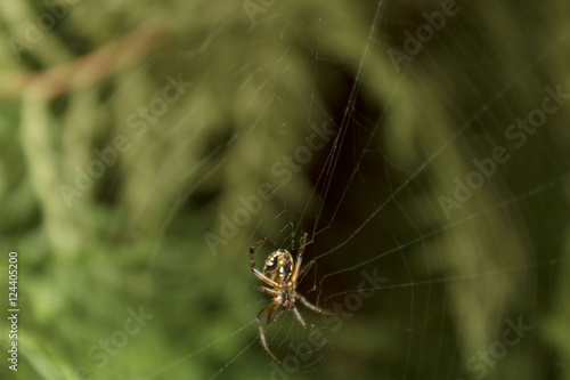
- Please estimate how far the point at (225, 69) lies from the spider at (282, 286). Answer in a sentence.
- The distance separating the point at (225, 69) and the spider at (282, 286) is roughly 1.4 in.
- does the spider at (282, 286) exceed 11 in in distance from the camera
- no
- Measure the point at (123, 203) to the point at (100, 50), straight line. Answer in a sentence.
- The vector from the point at (123, 203) to the point at (100, 50) has a length of 0.8 in.
